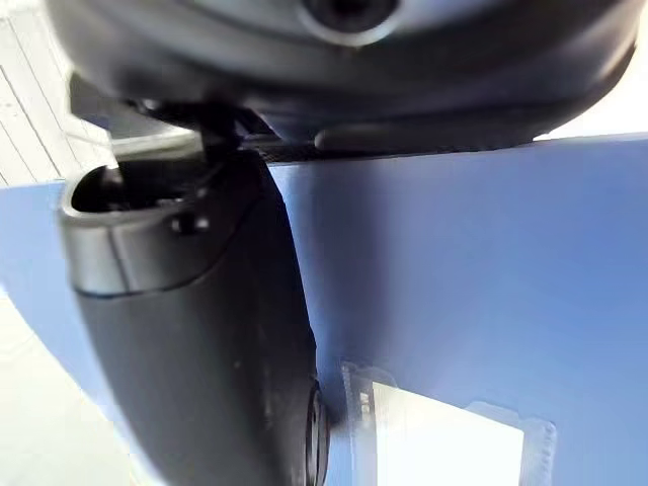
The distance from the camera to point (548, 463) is 10.0 cm.
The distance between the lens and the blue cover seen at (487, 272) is 6.9 cm.
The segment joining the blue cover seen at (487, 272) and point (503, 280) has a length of 0.4 cm.
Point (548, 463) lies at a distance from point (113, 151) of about 14.4 cm.
